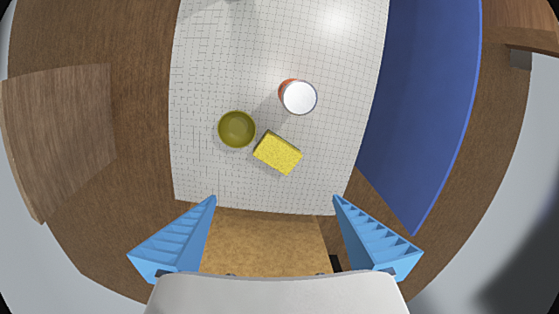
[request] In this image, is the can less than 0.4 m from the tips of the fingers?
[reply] Yes
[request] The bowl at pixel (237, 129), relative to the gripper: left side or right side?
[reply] Left
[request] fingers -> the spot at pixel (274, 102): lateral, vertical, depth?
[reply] Right 0.001 m, then up 0.024 m, then forward 0.343 m
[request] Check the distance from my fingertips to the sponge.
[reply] About 0.321 m
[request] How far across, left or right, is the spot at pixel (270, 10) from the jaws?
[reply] Left 0.008 m
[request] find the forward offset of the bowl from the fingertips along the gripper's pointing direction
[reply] About 0.335 m
